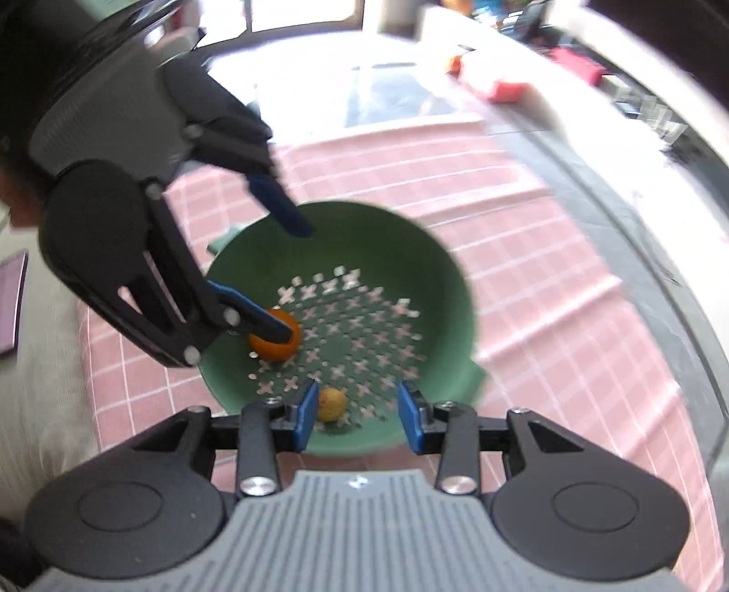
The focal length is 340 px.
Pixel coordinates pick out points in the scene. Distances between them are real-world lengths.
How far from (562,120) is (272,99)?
4.464 feet

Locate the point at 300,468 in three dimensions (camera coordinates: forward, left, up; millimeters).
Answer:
(245, 48, -127)

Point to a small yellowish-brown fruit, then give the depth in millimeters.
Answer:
(331, 402), 250 millimeters

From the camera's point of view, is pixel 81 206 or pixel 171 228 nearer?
pixel 81 206

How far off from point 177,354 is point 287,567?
9.7 cm

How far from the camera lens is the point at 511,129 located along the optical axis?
4.188ft

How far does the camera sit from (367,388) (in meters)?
0.280

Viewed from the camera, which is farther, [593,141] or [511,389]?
[593,141]

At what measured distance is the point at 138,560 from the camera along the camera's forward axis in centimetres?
3.0

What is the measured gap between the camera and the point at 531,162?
3.800 ft

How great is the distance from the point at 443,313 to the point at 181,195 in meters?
0.354

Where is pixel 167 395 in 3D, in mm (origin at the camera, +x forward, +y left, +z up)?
(265, 173, -79)

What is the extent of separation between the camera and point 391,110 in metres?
1.262

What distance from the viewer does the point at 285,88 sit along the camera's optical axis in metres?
1.352

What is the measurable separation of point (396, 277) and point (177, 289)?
8.43 inches

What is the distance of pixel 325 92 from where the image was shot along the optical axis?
1328 millimetres

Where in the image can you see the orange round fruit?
[276,342]

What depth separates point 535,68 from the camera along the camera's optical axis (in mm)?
1216

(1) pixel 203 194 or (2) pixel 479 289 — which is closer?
(2) pixel 479 289
